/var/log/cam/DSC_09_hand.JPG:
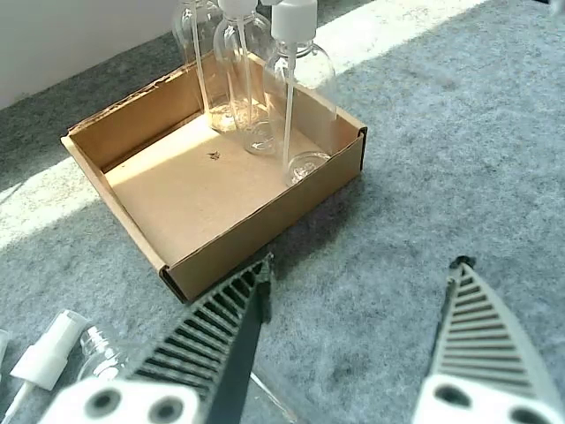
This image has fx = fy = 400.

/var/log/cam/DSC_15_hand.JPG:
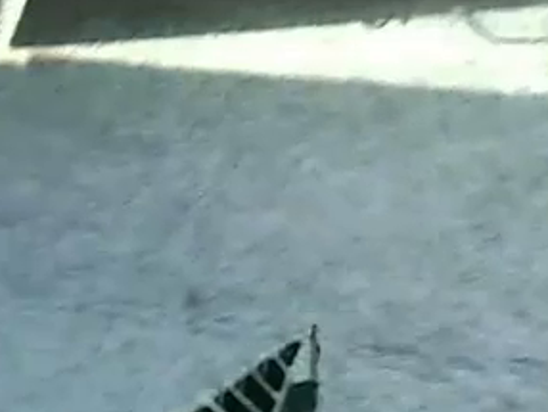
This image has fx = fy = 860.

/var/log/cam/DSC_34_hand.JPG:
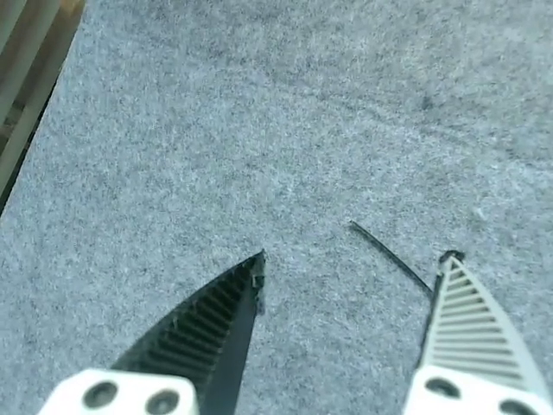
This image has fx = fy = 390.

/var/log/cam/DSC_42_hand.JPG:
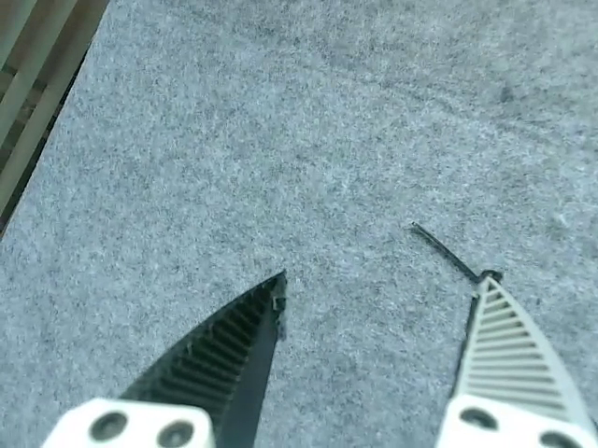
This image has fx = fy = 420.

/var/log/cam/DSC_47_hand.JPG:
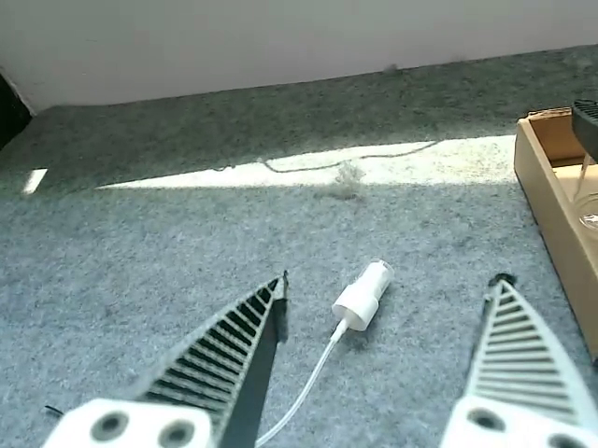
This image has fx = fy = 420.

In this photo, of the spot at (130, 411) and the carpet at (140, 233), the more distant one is the carpet at (140, 233).
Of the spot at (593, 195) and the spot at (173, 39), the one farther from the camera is the spot at (173, 39).
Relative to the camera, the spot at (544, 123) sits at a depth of 278 mm.
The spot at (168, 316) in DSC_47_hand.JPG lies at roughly 287 mm from the camera.
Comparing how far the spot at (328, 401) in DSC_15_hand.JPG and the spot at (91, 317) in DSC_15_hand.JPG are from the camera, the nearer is the spot at (328, 401) in DSC_15_hand.JPG.
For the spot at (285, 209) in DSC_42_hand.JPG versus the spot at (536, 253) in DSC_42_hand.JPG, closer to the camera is the spot at (536, 253) in DSC_42_hand.JPG.
